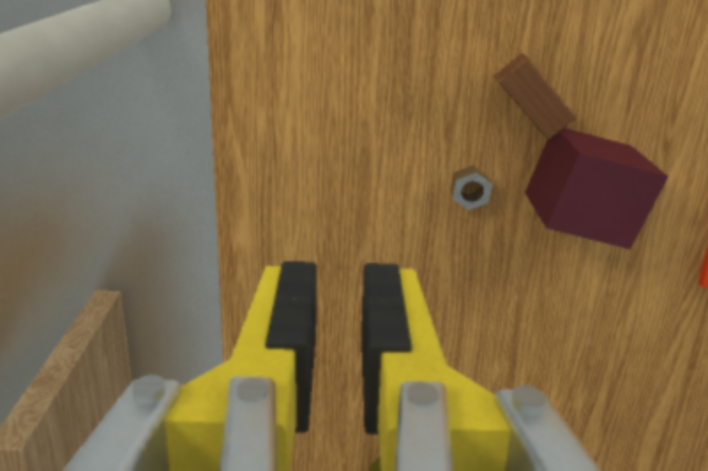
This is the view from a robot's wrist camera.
Question: Along the approach vector, what's the offset from the TCP to the nut at (x=475, y=196)?
[A] 11.4 inches
[B] 48.7 inches
[C] 23.5 inches
Answer: [A] 11.4 inches

Question: What's the left-right separation from the fingertips to the block at (x=535, y=96)?
[A] 5.0 inches left
[B] 5.0 inches right
Answer: [B] 5.0 inches right

Question: I'd like the distance from the camera to the block at (x=535, y=96).
[A] 15.5 inches
[B] 9.3 inches
Answer: [A] 15.5 inches

Question: In which lateral direction, left or right, does the block at (x=594, y=187) sit relative to the gripper?
[A] left
[B] right
Answer: [B] right

Question: need to line the fingers up with the nut at (x=475, y=196), which way, left or right?
[A] left
[B] right
Answer: [B] right

